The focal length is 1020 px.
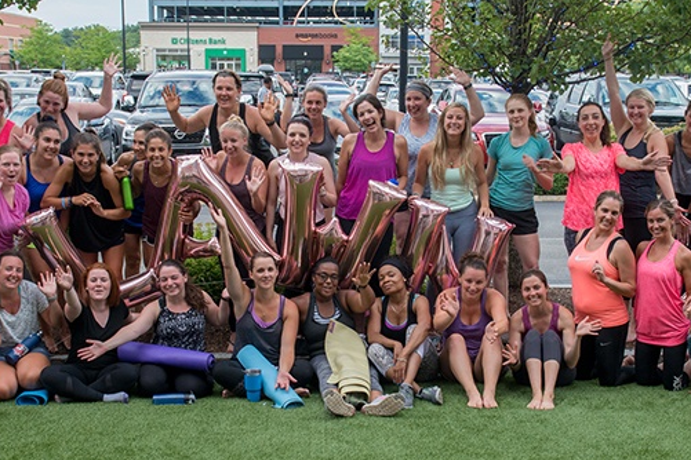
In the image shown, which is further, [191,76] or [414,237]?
[191,76]

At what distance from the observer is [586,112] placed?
7323 mm

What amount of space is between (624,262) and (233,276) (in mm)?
2609

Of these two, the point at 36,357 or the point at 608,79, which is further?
the point at 608,79

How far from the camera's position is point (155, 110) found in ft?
58.6

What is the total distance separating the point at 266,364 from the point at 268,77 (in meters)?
16.4

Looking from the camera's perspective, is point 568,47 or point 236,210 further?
point 568,47

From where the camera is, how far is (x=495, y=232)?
281 inches

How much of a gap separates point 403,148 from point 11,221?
9.22 feet

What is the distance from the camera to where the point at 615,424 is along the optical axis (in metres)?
6.08

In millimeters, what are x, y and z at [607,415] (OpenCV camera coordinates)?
(1613, 1143, 6261)

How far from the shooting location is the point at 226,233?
6.84 metres

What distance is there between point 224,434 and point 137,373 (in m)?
0.97

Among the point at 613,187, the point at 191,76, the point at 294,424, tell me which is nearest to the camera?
the point at 294,424

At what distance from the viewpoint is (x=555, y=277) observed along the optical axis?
409 inches

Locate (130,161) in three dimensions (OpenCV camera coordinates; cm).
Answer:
(-158, -50, 744)

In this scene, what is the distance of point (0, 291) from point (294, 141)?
220cm

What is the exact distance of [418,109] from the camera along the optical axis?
759 centimetres

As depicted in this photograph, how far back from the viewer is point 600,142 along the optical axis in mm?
7446

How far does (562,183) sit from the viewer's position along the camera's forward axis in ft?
53.3

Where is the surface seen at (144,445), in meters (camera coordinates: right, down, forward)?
(-1.14, 1.22, 5.71)

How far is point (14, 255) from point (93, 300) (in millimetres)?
585

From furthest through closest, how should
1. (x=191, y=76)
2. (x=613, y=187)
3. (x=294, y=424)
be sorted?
(x=191, y=76) → (x=613, y=187) → (x=294, y=424)
